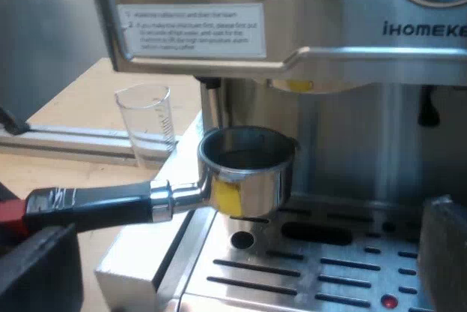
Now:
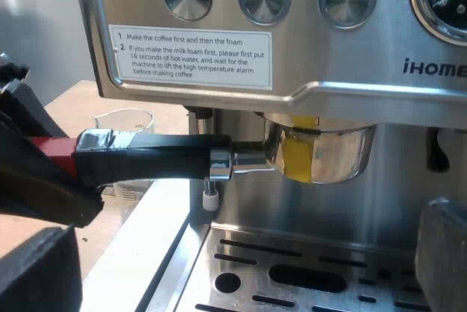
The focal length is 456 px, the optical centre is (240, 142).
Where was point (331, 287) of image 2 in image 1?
[339, 241]
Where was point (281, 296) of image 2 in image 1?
[291, 250]
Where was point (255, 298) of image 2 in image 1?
[268, 252]
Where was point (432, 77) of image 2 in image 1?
[410, 37]
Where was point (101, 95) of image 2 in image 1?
[116, 70]
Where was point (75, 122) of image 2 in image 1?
[100, 98]
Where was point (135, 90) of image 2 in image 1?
[144, 64]
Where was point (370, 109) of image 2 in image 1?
[356, 70]
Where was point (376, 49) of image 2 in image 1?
[357, 14]
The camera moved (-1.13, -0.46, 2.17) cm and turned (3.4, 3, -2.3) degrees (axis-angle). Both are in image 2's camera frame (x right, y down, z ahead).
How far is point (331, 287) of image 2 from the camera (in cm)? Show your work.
Match in image 1: (339, 241)
Lens distortion: small
With the camera's turn undone = (339, 241) rotated by (-3.4, -3, 2.3) degrees = (311, 272)
Disparity in x = 311 - 331 = -20 px
Pixels from centre = 311 - 240 = 71 px
Depth = (focal length · move right - pixels from centre · move ahead) / disparity = (456 · (-1.13) - 71 · 2.17) / (-20) = (-515.28 - 154.07) / (-20) = -669.35 / (-20) = 33.5 cm
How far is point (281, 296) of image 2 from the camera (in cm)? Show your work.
Match in image 1: (291, 250)
Lens distortion: small
With the camera's turn undone = (291, 250) rotated by (-3.4, -3, 2.3) degrees = (263, 280)
Disparity in x = 263 - 281 = -18 px
Pixels from centre = 263 - 240 = 23 px
Depth = (focal length · move right - pixels from centre · move ahead) / disparity = (456 · (-1.13) - 23 · 2.17) / (-18) = (-515.28 - 49.91) / (-18) = -565.19 / (-18) = 31.4 cm
